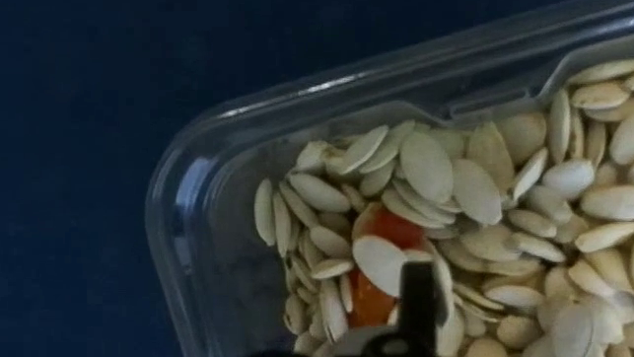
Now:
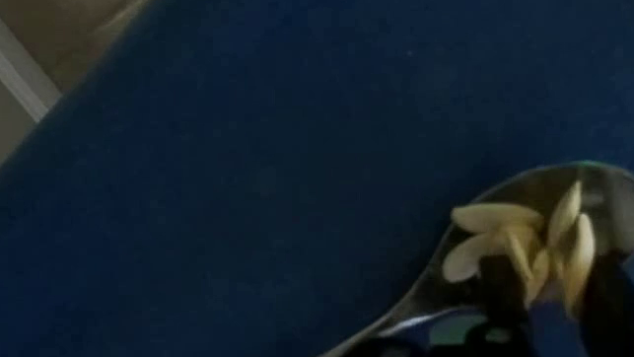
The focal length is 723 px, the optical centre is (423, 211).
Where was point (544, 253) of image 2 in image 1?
moved
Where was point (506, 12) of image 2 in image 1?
out of view
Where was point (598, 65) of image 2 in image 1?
out of view
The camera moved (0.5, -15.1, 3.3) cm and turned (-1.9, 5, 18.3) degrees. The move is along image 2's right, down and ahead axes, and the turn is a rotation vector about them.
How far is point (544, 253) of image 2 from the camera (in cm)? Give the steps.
In image 1: it moved, so can't triangulate
Estimated depth ≈ 16.3 cm
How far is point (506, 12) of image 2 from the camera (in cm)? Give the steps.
In image 1: out of view, so can't triangulate
Estimated depth ≈ 17.2 cm
